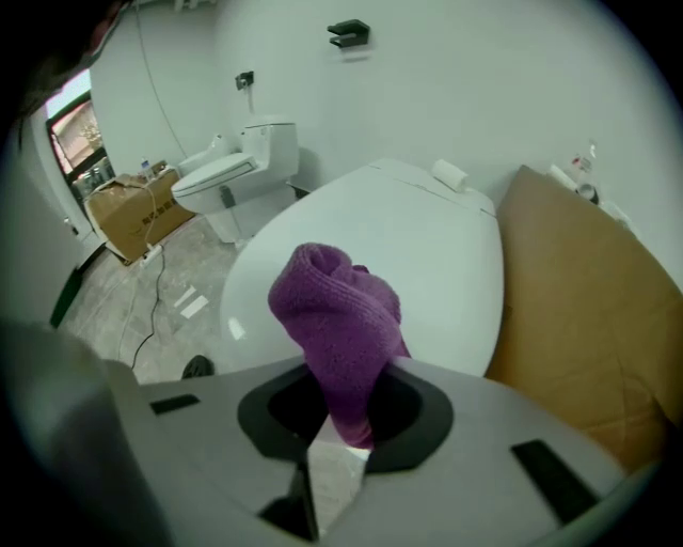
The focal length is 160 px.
Tell me how far into the scene the cloth at (336,322) sits, measured from the camera. [cm] Don't use digits.
Seven centimetres

How far back from the lens is the point at (199,287) in cm? Don't use digits.
Sixty-eight centimetres

Depth of the point at (425,375) from the viewer in cm? Don't use digits.
Seven centimetres

How far are the cloth at (336,322) and the point at (425,375) from each other in cm? Don't use digits.
Five centimetres

distance camera the point at (417,307)
[cm] Don't use digits.
Eighteen centimetres

What's the distance from my viewpoint to the point at (315,362) in cm? Don't use digits.
Seven centimetres

